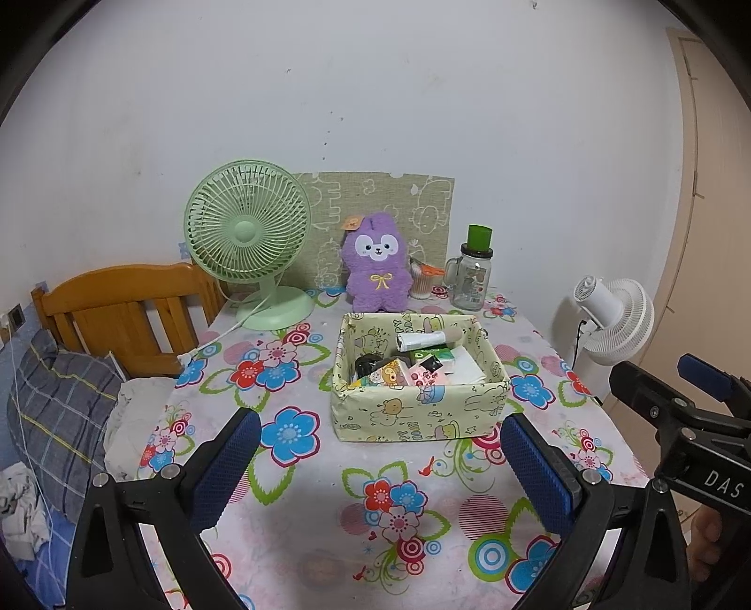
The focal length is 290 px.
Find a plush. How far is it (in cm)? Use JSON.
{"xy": [374, 250], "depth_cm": 58.2}
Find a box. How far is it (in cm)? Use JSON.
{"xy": [371, 414], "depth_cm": 29.3}
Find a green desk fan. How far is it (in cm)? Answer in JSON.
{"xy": [249, 212], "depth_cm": 38.2}
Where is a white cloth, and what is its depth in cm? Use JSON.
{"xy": [141, 399], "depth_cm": 46.0}
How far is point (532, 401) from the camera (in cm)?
39.5
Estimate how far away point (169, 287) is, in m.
0.606
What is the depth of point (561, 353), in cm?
96.2
